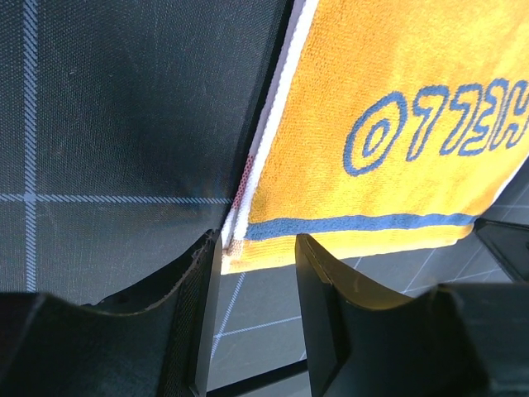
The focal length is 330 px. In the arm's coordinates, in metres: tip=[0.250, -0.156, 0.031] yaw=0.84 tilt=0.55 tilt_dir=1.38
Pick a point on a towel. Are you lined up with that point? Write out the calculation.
Towel: pixel (392, 138)
Spot straight below the gripper: (243, 221)
Offset right in the picture ≈ 0.089 m
Offset up in the picture ≈ 0.027 m
Picture right, in the arm's axes = (cos(yaw), sin(yaw)) = (cos(0.84), sin(0.84)) = (0.667, 0.745)
Picture up, in the arm's axes = (-sin(yaw), cos(yaw)) = (-0.745, 0.667)
Move = offset right × picture right + offset up × picture up = 0.089 × (0.667, 0.745) + 0.027 × (-0.745, 0.667) = (0.039, 0.084) m
New position = tip + move = (0.250, -0.156) + (0.039, 0.084) = (0.289, -0.072) m
Length of the move = √(0.039² + 0.084²) = 0.093 m
Lined up (within 0.02 m)? 0.093 ≥ 0.02, so no
